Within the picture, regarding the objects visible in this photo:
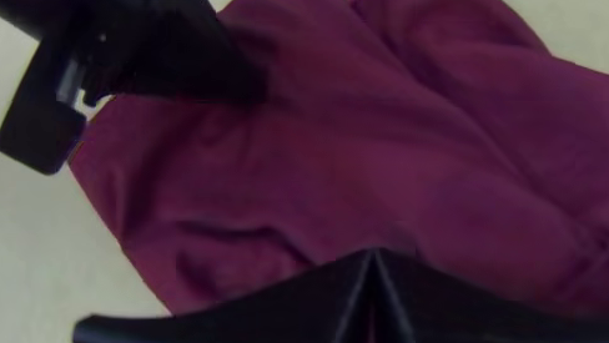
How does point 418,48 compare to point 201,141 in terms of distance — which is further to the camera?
point 201,141

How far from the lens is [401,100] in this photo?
155mm

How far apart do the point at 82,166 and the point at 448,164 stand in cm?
17.9

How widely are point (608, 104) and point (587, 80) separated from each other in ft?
0.040

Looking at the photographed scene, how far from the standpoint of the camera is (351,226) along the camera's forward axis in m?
0.147

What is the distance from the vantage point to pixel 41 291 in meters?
0.238

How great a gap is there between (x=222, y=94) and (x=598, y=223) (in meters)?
0.161

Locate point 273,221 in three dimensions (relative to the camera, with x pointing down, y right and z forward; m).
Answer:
(0.019, -0.012, 0.162)

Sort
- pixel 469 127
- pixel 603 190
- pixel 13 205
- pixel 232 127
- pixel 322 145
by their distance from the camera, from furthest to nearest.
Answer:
pixel 13 205, pixel 232 127, pixel 322 145, pixel 469 127, pixel 603 190

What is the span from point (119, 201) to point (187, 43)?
8.3 cm

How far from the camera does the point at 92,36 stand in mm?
128

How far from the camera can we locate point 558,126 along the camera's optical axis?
5.28 inches

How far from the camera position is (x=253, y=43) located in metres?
0.196

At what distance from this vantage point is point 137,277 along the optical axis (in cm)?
21.6

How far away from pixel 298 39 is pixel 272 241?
0.290 feet

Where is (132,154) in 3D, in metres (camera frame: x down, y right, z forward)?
(-0.007, -0.083, 0.195)

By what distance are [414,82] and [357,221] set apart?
5.8 cm

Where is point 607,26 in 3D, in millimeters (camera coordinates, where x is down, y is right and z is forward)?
(-77, 158, 176)

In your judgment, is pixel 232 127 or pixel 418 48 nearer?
pixel 418 48

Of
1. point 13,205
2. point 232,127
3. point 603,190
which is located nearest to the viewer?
point 603,190

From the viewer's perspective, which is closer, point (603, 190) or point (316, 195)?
point (603, 190)

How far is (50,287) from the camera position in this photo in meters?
0.236

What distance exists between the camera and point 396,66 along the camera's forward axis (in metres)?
0.166
